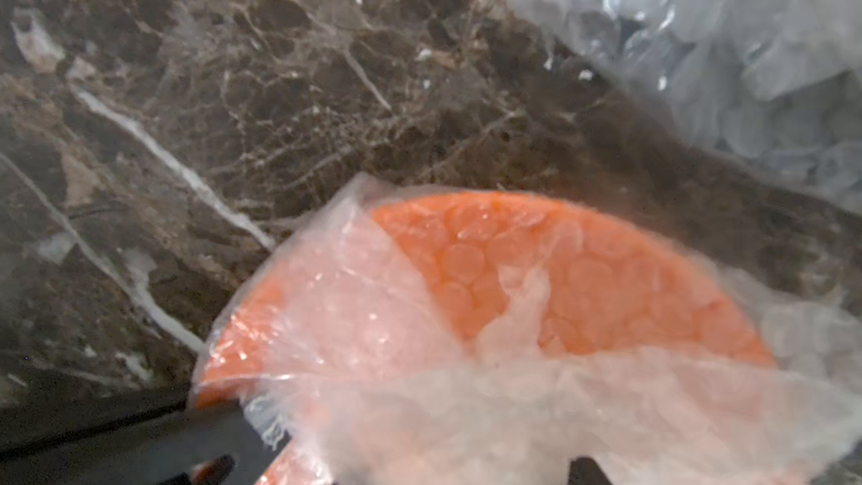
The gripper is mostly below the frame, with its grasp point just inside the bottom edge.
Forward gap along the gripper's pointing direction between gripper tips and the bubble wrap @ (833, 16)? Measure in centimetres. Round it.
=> 2 centimetres
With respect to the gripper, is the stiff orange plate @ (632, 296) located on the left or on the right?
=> right
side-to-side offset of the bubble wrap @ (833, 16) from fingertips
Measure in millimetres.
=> 61 millimetres to the right
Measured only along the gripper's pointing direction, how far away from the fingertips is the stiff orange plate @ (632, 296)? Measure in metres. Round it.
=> 0.01 metres
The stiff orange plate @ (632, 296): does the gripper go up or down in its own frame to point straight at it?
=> up
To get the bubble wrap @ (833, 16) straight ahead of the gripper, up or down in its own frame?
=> up
